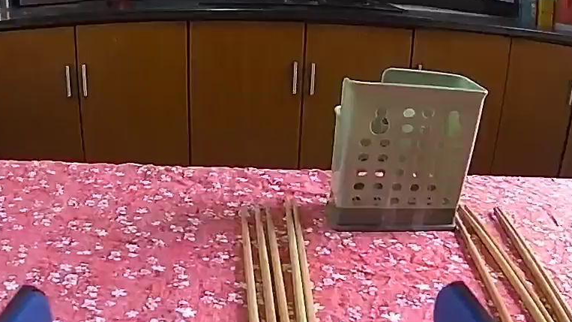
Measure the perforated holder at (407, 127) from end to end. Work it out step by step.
Physical span ≈ 15.6 cm
Endpoints: (400, 228), (414, 69)
Span in the image = √((414 − 400)² + (228 − 69)²) = 160 px
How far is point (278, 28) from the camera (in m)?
1.452
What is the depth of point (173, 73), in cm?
149.2
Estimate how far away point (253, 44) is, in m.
1.469
